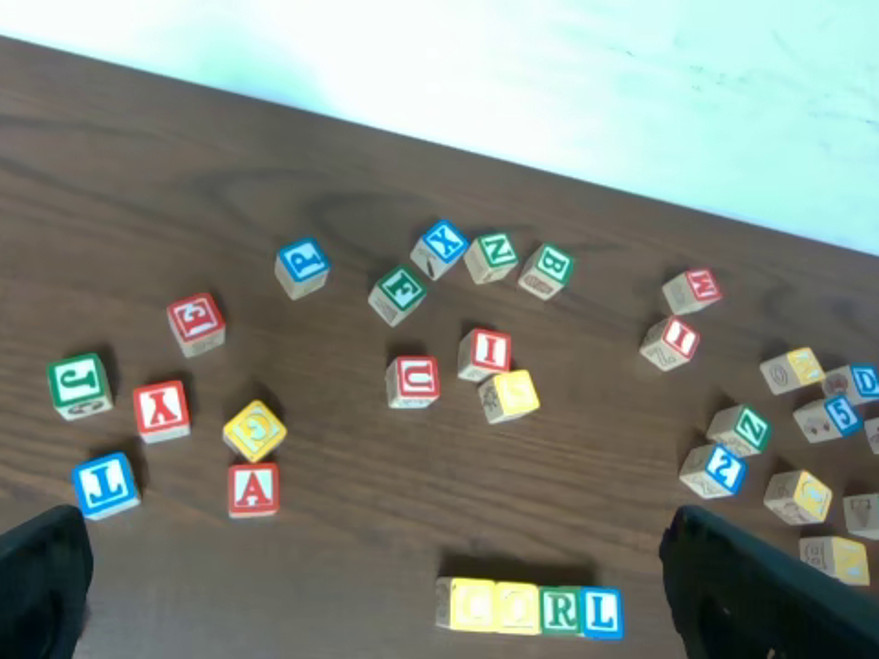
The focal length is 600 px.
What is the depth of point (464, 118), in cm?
51.8
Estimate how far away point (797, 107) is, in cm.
47.0
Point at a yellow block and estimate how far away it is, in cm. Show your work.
Location: (255, 431)
Edge pixels: (237, 449), (272, 414)
Apparent span = sqrt((272 - 237)^2 + (449 - 414)^2) = 49 px
Physical span ≈ 3.1 cm
Distance = focal length * physical span / apparent span = 600 * 3.1 / 49 = 38.0 cm
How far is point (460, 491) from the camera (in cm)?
43.1
